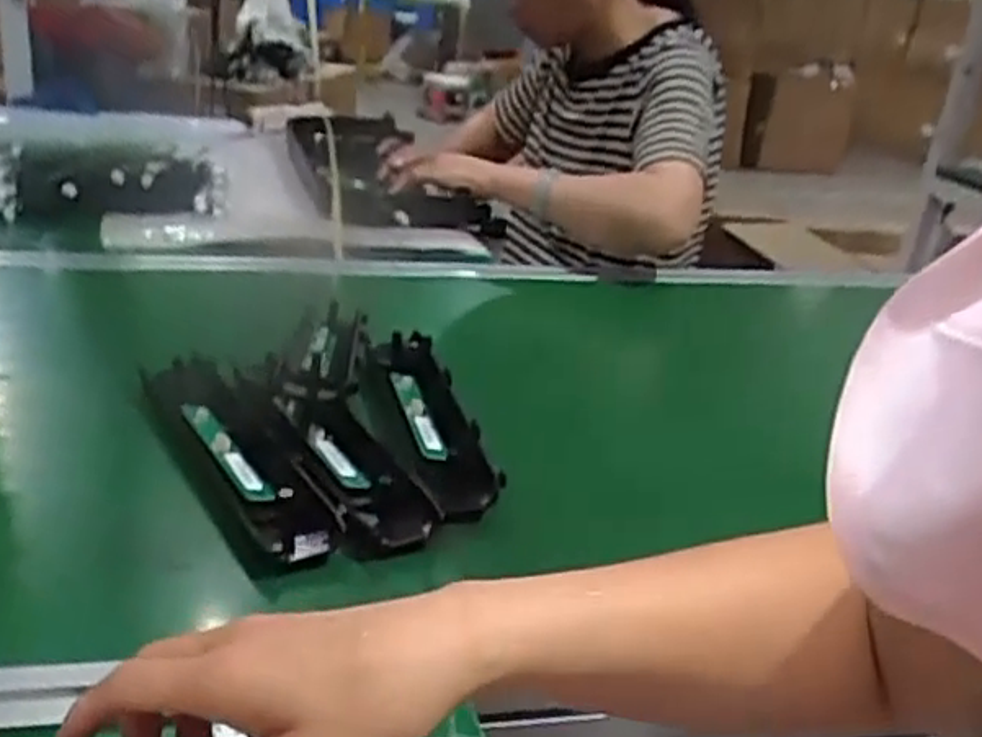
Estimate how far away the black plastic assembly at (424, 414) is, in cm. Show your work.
Endpoints: (376, 343), (475, 521)
Real size: about 15.0 cm
Apparent size = sqrt((475 - 376)^2 + (521 - 343)^2) = 204 px
Focal length: about 1000 px
Depth = focal length * real size / apparent size = 1000 * 15.0 / 204 = 73.5 cm
